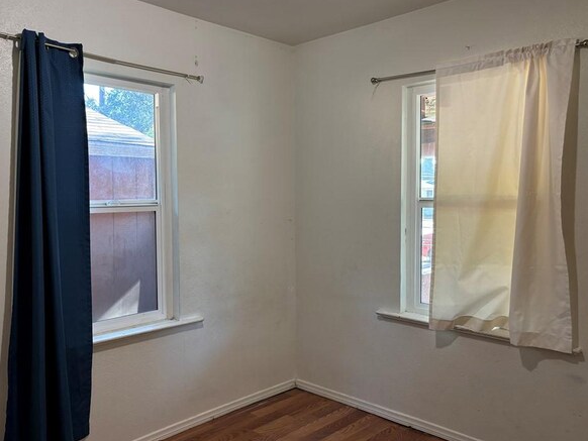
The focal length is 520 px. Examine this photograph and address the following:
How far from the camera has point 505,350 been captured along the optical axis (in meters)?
2.68

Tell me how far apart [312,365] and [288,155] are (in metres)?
1.50

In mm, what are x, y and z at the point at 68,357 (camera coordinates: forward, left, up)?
(2494, 1090, -663)

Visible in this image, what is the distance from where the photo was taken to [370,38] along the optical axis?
3.20 meters

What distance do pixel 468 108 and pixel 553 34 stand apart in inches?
19.8

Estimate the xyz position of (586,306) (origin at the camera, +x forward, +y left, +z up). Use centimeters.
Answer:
(241, -136, -40)

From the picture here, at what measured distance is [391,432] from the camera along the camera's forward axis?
303cm

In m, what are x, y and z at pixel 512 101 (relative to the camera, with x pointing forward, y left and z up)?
(2.56, -1.08, 0.59)

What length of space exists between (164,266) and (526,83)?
86.3 inches

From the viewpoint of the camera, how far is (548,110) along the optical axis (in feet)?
7.94

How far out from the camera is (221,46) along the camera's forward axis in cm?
320

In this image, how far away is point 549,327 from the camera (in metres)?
2.46

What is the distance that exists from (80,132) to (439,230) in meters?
1.93

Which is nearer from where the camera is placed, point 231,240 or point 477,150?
point 477,150

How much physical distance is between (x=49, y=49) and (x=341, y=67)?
1.77m

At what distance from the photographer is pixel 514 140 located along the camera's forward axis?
2.57 meters

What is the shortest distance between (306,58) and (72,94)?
1676mm

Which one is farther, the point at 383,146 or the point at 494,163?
the point at 383,146

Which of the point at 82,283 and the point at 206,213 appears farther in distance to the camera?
the point at 206,213

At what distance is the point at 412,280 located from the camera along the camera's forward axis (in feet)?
10.4

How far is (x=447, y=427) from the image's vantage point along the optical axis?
2.94m
